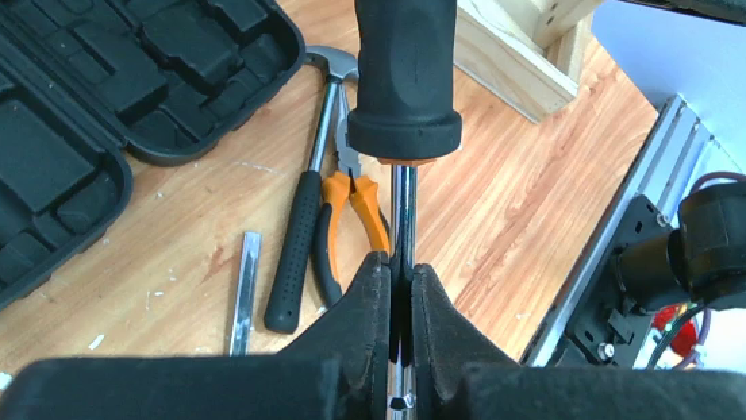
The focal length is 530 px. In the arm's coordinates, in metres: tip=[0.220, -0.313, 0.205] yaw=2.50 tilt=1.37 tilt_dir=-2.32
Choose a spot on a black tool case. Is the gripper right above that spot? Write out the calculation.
Black tool case: at (120, 31)
Spot straight below the gripper: (243, 367)
Error right in the picture ≈ -0.111 m
Error up in the picture ≈ 0.185 m
Picture right, in the arm's axes = (cos(yaw), sin(yaw)) = (cos(2.50), sin(2.50)) = (-0.801, 0.598)
Picture up, in the arm's axes = (-sin(yaw), cos(yaw)) = (-0.598, -0.801)
Move = error right * picture right + error up * picture up = -0.111 * (-0.801, 0.598) + 0.185 * (-0.598, -0.801) = (-0.022, -0.215) m
Target = tip + move = (0.220, -0.313) + (-0.022, -0.215) = (0.198, -0.528) m
Length of the move = sqrt((-0.022)^2 + (-0.215)^2) = 0.216 m
Lined up (within 0.02 m)? 0.216 >= 0.02, so no
